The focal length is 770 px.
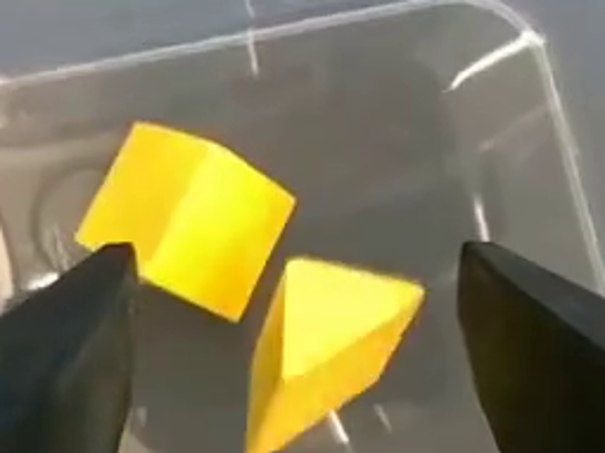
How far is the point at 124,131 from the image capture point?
0.597ft

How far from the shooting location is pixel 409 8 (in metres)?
0.194

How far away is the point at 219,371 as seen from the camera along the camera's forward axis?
18.4cm

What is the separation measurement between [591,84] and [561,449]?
128 millimetres

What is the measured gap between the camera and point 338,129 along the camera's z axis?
191 mm

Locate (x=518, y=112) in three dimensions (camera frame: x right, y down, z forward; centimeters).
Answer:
(5.4, -2.9, 19.8)

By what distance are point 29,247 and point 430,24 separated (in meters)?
0.113

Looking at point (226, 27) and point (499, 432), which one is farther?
point (226, 27)

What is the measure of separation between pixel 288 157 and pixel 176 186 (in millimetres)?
35

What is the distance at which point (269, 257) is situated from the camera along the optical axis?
0.187 metres

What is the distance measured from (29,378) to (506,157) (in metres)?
0.154

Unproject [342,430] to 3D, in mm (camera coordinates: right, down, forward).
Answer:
(9, 49, 192)

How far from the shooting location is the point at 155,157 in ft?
0.553

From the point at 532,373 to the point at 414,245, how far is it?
10.6cm

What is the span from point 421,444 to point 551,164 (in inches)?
3.01

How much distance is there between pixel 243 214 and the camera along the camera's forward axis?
17.1 centimetres

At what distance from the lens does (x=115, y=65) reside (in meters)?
0.182

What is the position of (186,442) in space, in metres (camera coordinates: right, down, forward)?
(-0.028, 0.050, 0.183)

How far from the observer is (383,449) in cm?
19.3

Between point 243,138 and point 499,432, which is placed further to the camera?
point 243,138
